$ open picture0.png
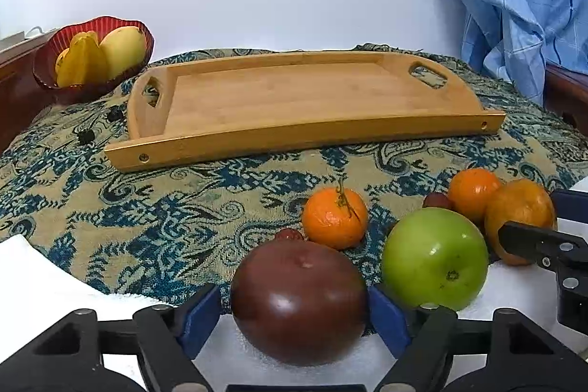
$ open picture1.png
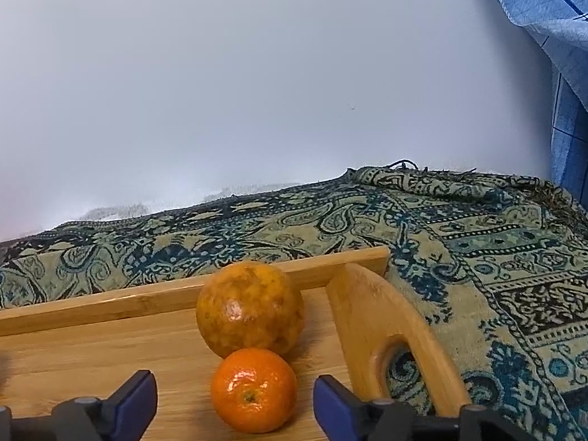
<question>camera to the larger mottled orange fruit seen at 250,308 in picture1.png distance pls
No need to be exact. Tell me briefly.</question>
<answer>Estimated at 19 centimeters.</answer>
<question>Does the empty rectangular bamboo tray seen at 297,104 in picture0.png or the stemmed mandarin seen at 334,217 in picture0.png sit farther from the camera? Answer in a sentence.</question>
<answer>The empty rectangular bamboo tray is more distant.</answer>
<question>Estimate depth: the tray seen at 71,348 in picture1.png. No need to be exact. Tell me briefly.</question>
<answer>Somewhere near 25 centimeters.</answer>
